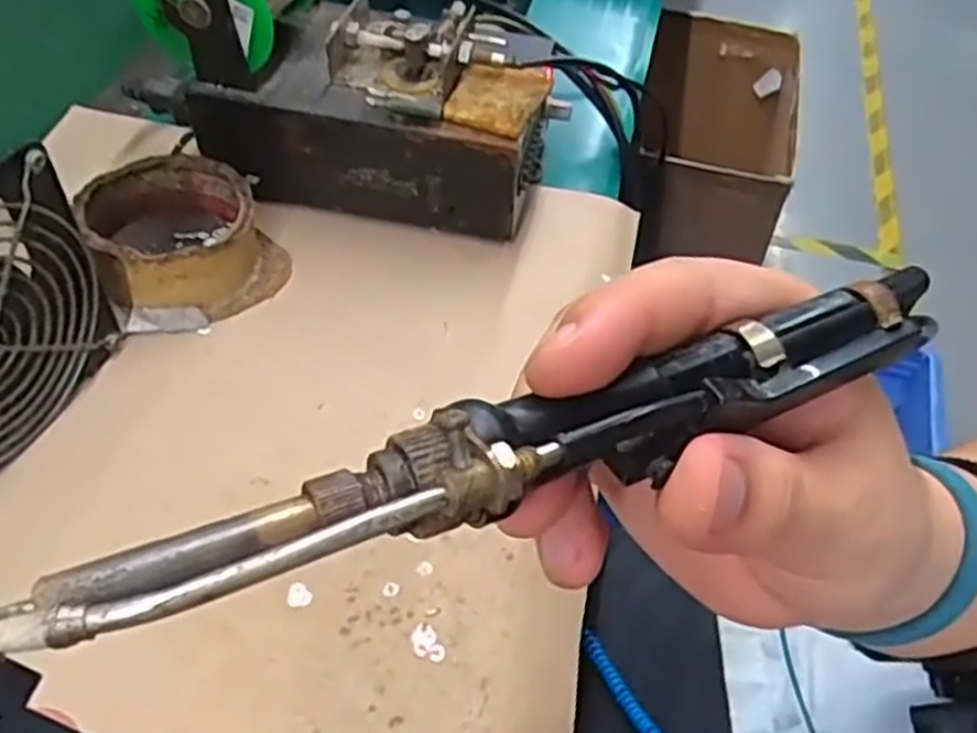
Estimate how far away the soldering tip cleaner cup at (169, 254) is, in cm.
44.0
